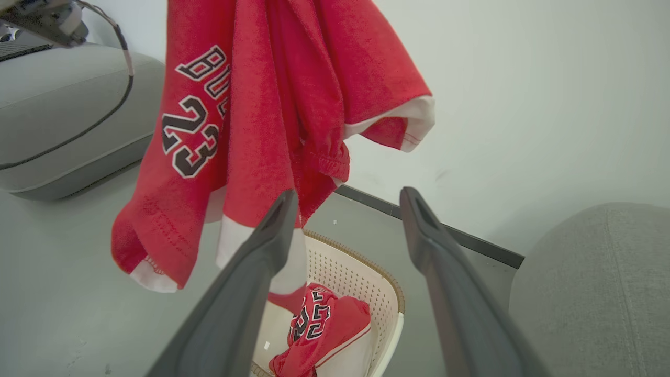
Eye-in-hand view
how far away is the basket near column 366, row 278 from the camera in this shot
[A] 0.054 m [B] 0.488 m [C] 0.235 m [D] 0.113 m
[B] 0.488 m
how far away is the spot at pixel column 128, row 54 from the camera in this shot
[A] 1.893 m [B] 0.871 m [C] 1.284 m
[B] 0.871 m
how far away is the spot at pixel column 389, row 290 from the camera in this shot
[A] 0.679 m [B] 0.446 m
[B] 0.446 m
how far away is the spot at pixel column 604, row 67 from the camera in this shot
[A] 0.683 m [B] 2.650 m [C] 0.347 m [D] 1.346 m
[C] 0.347 m
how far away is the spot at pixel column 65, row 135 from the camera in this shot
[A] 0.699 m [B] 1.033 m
[A] 0.699 m
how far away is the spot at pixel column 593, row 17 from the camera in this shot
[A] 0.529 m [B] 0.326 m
[B] 0.326 m
